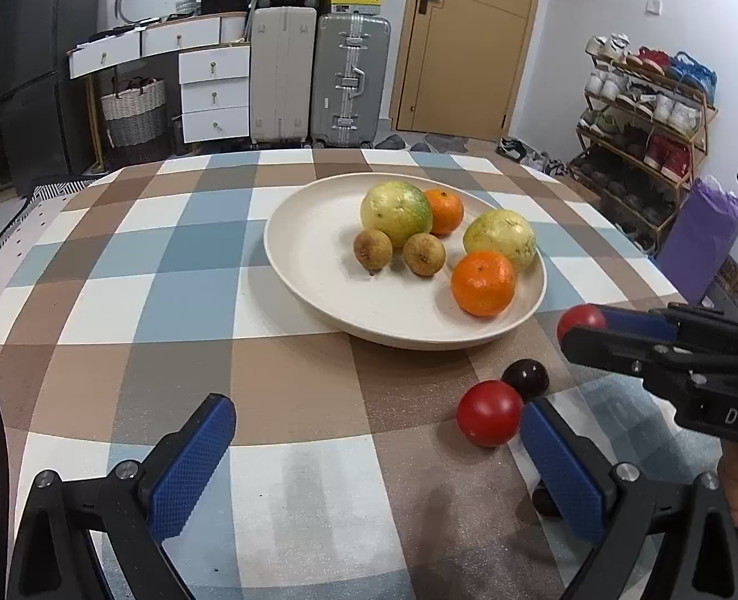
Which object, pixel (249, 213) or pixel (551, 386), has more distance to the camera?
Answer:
Pixel (249, 213).
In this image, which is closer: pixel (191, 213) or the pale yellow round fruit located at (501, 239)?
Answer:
The pale yellow round fruit located at (501, 239).
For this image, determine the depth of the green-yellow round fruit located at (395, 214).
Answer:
8.7 in.
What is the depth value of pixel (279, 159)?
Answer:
14.8 in.
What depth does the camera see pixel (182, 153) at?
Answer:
58.9 in.
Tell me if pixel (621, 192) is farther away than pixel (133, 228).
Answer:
Yes.
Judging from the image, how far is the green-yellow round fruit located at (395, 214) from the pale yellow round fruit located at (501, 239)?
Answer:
2.8 in.
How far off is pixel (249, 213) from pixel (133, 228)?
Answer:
4.4 in.
